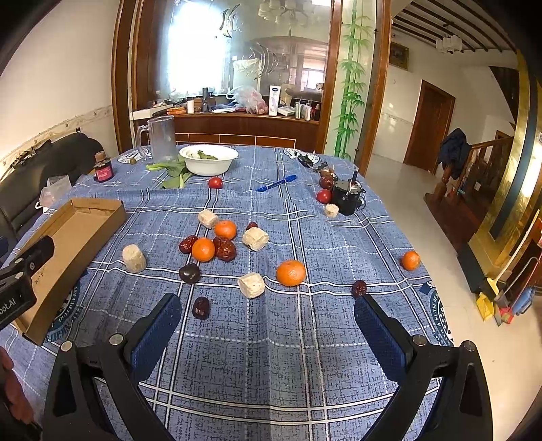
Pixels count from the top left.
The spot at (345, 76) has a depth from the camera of 81 centimetres.
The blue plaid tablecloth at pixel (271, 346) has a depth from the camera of 19 centimetres.
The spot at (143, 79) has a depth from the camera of 94 centimetres.
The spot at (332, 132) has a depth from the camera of 102 centimetres.
